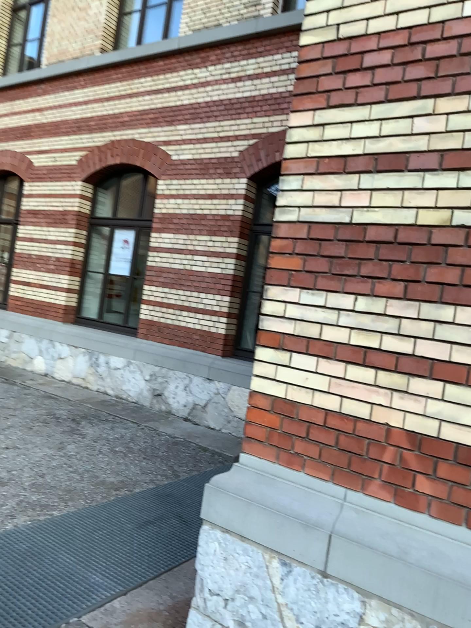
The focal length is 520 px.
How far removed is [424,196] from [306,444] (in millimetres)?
1095

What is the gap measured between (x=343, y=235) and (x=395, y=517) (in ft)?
3.63

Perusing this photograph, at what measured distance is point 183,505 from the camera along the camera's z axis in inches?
167

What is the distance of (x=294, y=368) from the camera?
2.23 m

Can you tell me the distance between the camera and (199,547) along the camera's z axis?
7.56 feet

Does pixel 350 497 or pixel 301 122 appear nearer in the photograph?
pixel 350 497

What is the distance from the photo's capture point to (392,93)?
2.09 metres

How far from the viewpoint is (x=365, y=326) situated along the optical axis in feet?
6.80

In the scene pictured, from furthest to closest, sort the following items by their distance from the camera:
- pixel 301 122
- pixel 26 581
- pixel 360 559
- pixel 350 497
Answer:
pixel 26 581 → pixel 301 122 → pixel 350 497 → pixel 360 559

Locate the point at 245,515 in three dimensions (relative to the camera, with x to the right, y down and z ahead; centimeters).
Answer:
(4, 87, 219)

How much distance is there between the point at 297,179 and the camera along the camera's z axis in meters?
2.29

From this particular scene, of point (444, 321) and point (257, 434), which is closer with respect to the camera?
point (444, 321)

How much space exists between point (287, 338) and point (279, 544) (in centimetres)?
83

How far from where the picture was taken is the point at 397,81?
2.08 metres

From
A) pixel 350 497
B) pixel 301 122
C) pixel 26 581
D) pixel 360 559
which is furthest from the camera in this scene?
pixel 26 581

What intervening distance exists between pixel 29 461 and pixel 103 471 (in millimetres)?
639

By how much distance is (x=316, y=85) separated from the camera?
7.49 ft

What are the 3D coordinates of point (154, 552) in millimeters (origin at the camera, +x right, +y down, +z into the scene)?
(-519, 1587, 3387)

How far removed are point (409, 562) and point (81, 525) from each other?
102 inches

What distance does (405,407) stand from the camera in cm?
196

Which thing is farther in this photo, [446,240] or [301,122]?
[301,122]

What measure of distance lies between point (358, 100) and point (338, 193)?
392 millimetres

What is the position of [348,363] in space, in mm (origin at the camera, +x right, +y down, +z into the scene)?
(457, 224, 2098)
